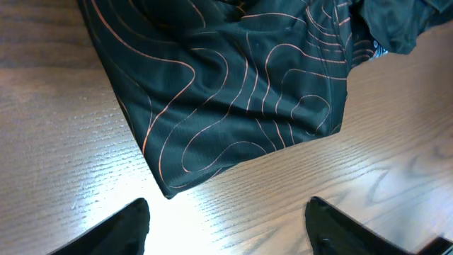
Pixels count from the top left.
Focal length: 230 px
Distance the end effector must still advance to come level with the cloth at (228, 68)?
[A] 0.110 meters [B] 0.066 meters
[A]
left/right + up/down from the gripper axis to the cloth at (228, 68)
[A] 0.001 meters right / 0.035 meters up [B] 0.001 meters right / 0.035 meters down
[A]
